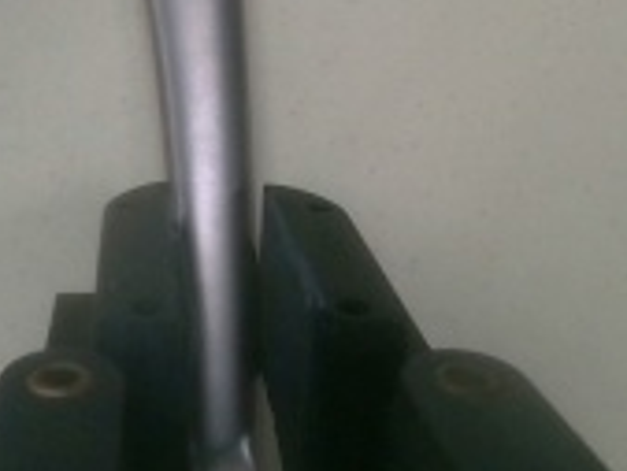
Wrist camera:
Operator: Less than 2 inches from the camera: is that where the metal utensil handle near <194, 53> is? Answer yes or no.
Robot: no
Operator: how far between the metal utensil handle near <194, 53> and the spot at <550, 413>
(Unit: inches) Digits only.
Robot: 2.4
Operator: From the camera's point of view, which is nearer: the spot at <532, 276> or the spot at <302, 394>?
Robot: spot at <302, 394>
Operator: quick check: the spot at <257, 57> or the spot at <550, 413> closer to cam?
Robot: spot at <550, 413>
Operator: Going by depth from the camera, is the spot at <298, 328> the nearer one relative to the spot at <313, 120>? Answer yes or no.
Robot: yes
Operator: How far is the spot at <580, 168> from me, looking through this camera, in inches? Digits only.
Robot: 5.1
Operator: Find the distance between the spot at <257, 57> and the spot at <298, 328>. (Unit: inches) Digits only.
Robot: 2.1
